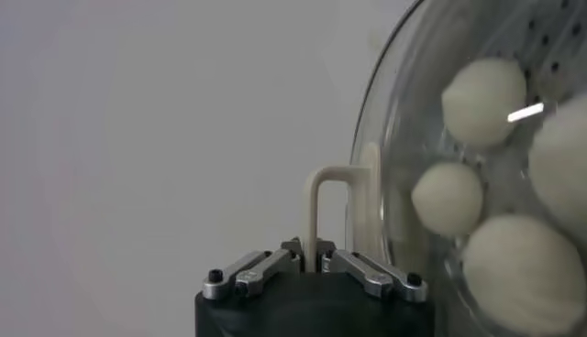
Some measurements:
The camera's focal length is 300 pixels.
The photo places the spot at pixel (569, 272) at a depth of 19 cm.
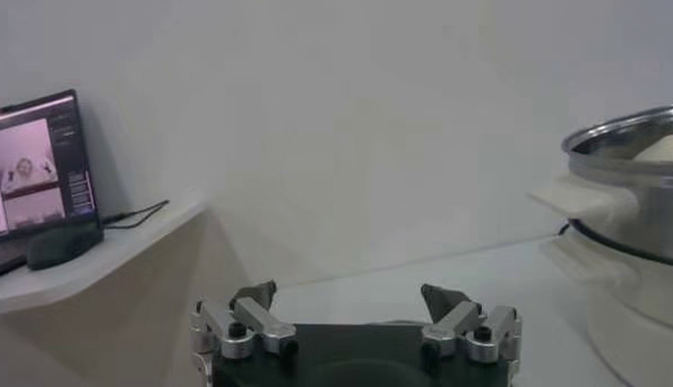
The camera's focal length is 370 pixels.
The photo places the spot at pixel (264, 70) at a depth of 64 cm.
